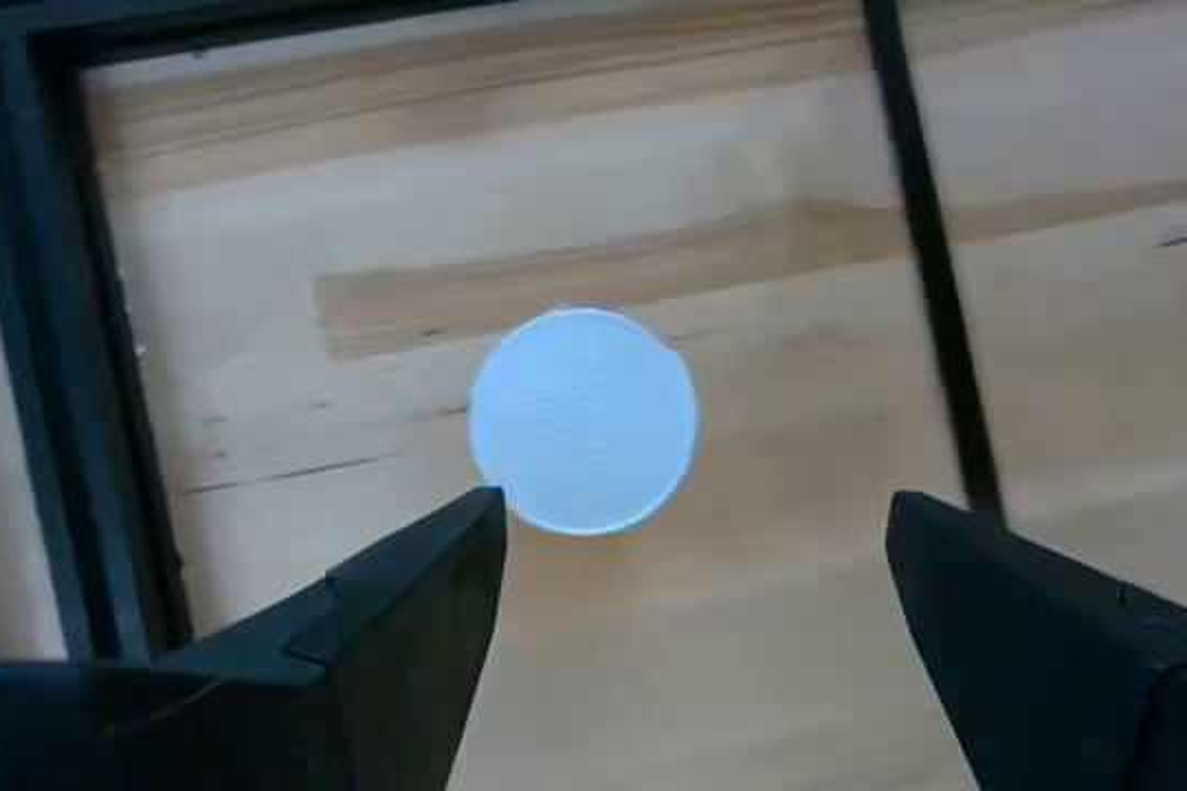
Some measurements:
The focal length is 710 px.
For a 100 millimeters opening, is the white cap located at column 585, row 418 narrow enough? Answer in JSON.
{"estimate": true}
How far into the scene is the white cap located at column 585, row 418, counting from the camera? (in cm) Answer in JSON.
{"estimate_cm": 14.6}
